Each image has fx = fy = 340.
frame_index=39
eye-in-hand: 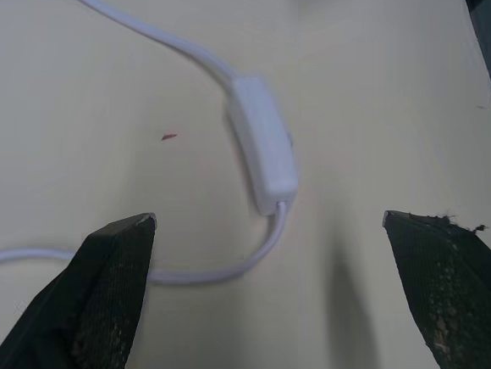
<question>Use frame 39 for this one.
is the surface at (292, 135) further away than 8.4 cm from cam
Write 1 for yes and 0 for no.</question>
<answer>1</answer>
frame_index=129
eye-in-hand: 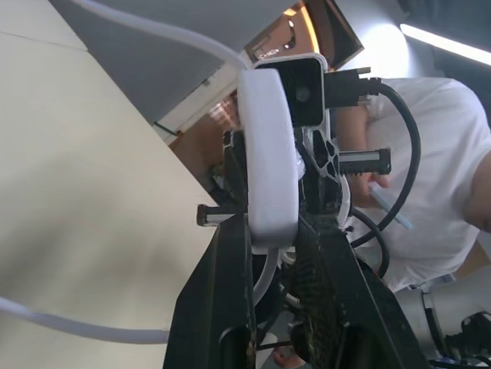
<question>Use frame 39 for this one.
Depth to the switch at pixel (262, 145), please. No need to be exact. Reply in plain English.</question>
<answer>Its depth is about 12 cm.</answer>
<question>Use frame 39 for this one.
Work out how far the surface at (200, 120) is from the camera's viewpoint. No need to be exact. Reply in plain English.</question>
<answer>That's 15 cm.</answer>
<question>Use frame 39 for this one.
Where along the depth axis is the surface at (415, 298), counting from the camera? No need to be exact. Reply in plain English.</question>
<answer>Approximately 8 cm.</answer>
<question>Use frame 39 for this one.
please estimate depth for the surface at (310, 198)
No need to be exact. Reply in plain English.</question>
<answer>About 13 cm from the camera.</answer>
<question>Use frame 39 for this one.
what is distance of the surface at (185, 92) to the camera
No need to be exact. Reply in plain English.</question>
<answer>That's 15 cm.</answer>
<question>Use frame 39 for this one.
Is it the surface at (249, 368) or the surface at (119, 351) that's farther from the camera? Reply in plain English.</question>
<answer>My answer is the surface at (249, 368).</answer>
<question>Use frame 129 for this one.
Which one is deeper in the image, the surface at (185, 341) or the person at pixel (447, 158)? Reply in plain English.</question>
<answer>The person at pixel (447, 158) is deeper.</answer>
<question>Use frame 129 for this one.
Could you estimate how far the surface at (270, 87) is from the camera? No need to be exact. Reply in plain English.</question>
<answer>Depth: 10 cm.</answer>
